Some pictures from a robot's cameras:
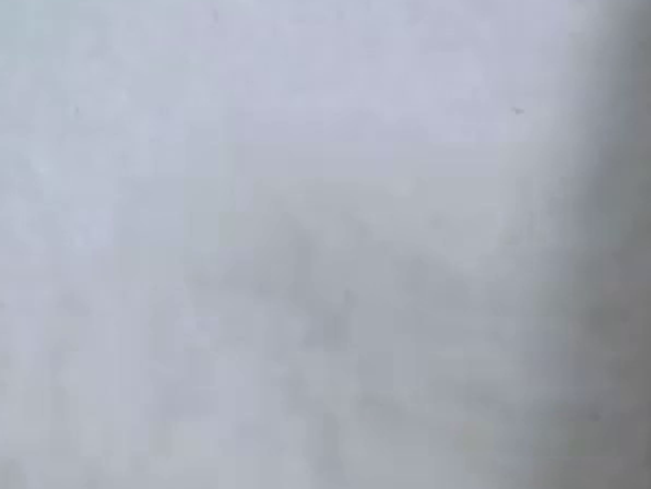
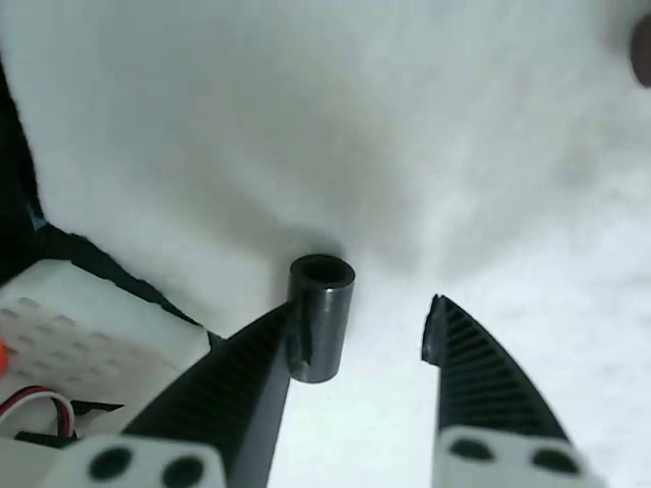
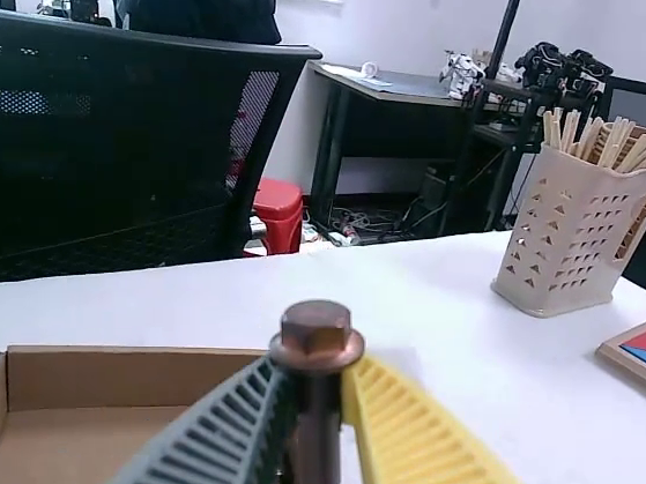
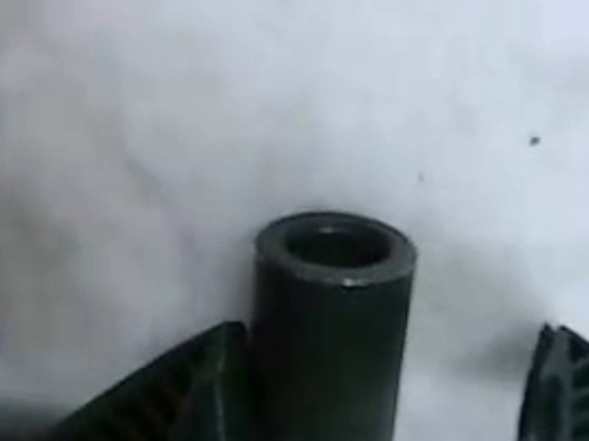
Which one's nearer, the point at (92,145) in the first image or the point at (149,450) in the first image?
The point at (149,450) in the first image
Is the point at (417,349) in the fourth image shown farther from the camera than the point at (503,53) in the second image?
Yep
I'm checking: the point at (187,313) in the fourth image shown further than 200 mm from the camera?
Nope
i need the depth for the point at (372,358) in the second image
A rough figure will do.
150 mm
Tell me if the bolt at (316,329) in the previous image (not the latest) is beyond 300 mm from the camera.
Nope
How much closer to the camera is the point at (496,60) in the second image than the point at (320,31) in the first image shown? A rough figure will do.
145 mm
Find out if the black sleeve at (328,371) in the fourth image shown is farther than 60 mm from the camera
Yep
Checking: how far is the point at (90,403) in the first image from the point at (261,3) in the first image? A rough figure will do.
112 mm
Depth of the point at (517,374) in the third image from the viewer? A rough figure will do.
407 mm
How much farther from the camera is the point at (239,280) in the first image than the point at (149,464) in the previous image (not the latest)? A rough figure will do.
123 mm
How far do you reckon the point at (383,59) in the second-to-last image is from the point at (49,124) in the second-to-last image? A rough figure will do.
1845 mm
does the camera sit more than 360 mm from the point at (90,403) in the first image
Nope
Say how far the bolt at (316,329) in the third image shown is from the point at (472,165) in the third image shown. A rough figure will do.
1851 mm
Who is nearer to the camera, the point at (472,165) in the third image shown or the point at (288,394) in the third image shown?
The point at (288,394) in the third image shown
